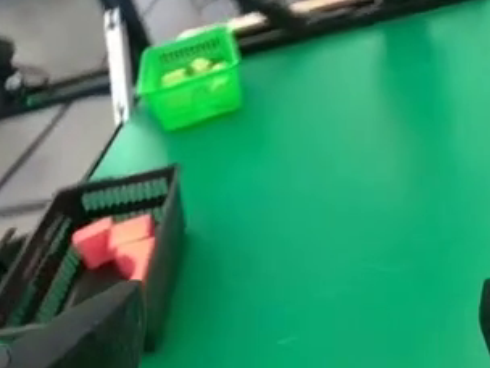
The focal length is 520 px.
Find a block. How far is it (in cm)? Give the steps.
Location: (91, 239)
Edges: (89, 224), (107, 262)
Size in the image = sqrt((107 - 89)**2 + (262 - 224)**2) = 42 px
Actual size ~ 3.2 cm
Distance from the camera = focal length * actual size / size in the image = 520 * 3.2 / 42 = 39.6 cm
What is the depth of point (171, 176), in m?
0.404
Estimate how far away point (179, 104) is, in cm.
55.0
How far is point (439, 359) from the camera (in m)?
0.267
